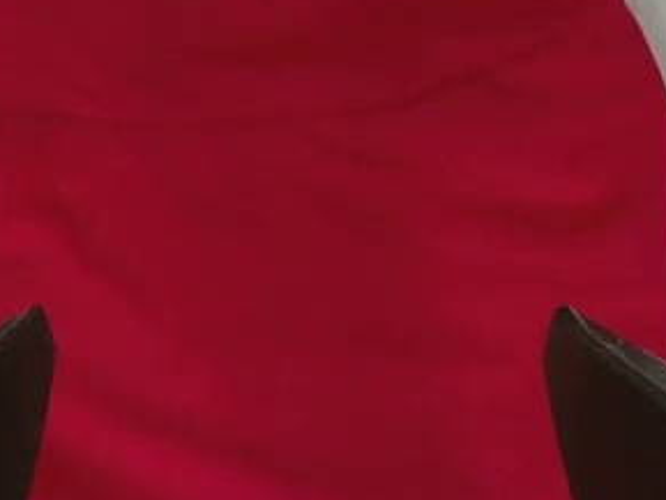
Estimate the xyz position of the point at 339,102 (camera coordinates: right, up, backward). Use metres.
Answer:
(0.002, 0.042, -0.255)

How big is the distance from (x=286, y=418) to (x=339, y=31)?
119 mm

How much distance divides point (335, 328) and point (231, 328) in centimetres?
3.2

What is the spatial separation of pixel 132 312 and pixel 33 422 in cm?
14.0

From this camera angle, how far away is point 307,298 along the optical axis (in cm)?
27.2

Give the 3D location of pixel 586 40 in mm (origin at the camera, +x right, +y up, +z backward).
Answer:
(68, 57, -243)

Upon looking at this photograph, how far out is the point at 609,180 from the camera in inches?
9.93

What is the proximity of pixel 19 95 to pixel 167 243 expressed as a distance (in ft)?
0.203

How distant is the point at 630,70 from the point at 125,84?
0.142 m

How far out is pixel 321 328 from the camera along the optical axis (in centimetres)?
27.4

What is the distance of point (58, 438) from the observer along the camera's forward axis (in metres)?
0.292

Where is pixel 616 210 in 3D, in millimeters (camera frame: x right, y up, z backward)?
(79, 11, -254)

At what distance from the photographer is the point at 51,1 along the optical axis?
0.837 feet

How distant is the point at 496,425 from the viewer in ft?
0.908

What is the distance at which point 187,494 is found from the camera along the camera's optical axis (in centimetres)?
29.3

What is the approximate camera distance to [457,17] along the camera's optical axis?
245 millimetres

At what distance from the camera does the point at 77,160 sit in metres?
0.267

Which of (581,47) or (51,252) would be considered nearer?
(581,47)

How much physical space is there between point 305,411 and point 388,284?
49mm

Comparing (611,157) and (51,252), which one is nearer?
(611,157)

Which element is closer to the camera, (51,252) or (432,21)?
(432,21)
